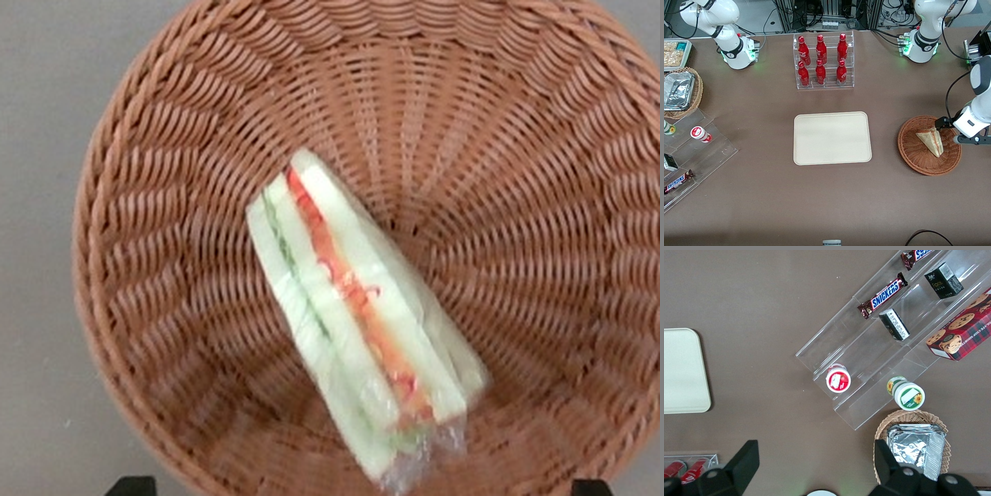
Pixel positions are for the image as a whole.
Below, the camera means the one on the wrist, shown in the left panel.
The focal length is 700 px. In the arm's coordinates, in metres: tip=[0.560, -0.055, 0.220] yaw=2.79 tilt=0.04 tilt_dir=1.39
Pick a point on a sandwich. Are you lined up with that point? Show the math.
Sandwich: pixel (365, 319)
Going straight down, the gripper lands at: (386, 342)
Gap right in the image ≈ -0.009 m
Gap up in the image ≈ 0.006 m
Image right, in the arm's axes = (cos(yaw), sin(yaw)) = (cos(2.79), sin(2.79)) = (-0.939, 0.344)
Image up, in the arm's axes = (-sin(yaw), cos(yaw)) = (-0.344, -0.939)
Move = gap right * image right + gap up * image up = -0.009 * (-0.939, 0.344) + 0.006 * (-0.344, -0.939) = (0.006, -0.009) m
Target = tip + move = (0.560, -0.055) + (0.006, -0.009) = (0.566, -0.064) m
Length of the move = sqrt(0.006^2 + (-0.009)^2) = 0.011 m
Lined up (within 0.02 m)? 0.011 < 0.02, so yes
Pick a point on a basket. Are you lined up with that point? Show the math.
Basket: pixel (561, 219)
Going straight down, the gripper lands at: (386, 342)
Gap right in the image ≈ 0.087 m
Gap up in the image ≈ 0.034 m
Image right, in the arm's axes = (cos(yaw), sin(yaw)) = (cos(2.79), sin(2.79)) = (-0.939, 0.344)
Image up, in the arm's axes = (-sin(yaw), cos(yaw)) = (-0.344, -0.939)
Move = gap right * image right + gap up * image up = 0.087 * (-0.939, 0.344) + 0.034 * (-0.344, -0.939) = (-0.093, -0.002) m
Target = tip + move = (0.560, -0.055) + (-0.093, -0.002) = (0.467, -0.057) m
Length of the move = sqrt((-0.093)^2 + (-0.002)^2) = 0.093 m
Lined up (within 0.02 m)? 0.093 >= 0.02, so no
